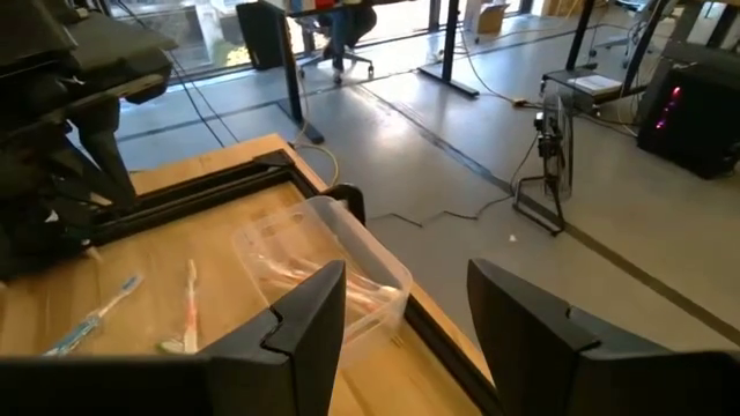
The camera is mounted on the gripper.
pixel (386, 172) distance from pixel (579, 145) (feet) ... 4
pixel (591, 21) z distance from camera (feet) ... 14
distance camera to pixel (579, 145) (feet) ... 8
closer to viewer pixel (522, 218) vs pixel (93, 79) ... pixel (93, 79)
